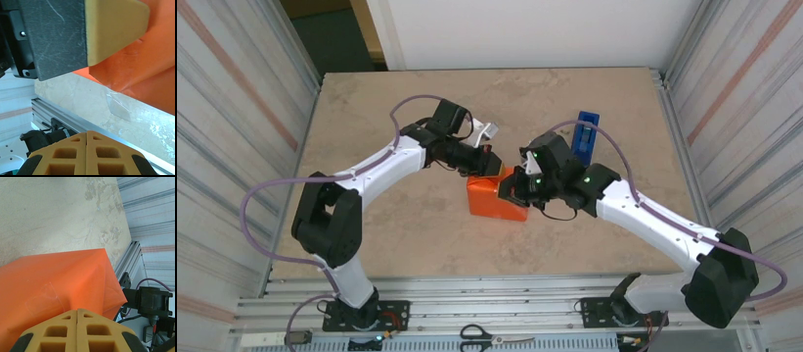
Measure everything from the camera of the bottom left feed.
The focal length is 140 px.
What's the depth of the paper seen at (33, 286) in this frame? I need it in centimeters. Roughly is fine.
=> It's roughly 9 cm from the lens.
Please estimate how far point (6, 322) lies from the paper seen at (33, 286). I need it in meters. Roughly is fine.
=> Around 0.03 m.
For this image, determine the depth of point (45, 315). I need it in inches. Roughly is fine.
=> Approximately 3 in.
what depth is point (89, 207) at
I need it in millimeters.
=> Roughly 369 mm from the viewpoint.
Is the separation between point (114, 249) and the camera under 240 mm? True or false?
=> false
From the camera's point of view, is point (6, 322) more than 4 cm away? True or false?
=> true
